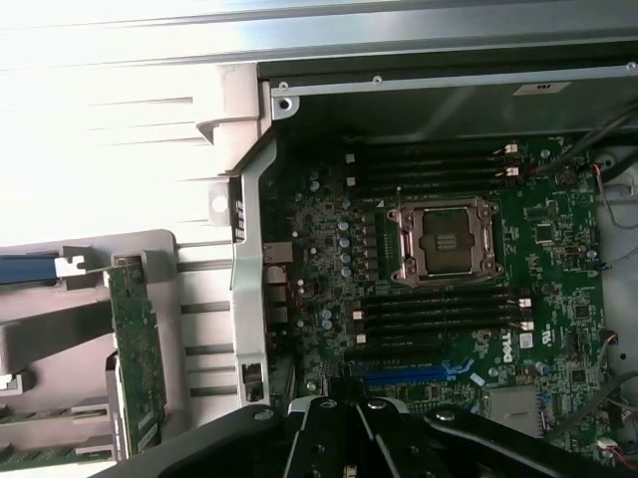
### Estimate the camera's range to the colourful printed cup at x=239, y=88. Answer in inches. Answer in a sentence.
I can't find the colourful printed cup in this picture.

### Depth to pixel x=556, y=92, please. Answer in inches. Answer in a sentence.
Its depth is about 10.1in.

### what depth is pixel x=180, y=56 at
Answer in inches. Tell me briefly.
Close to 14.7in.

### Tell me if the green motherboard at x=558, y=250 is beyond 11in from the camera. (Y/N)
Y.

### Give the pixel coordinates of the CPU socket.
x=446, y=240

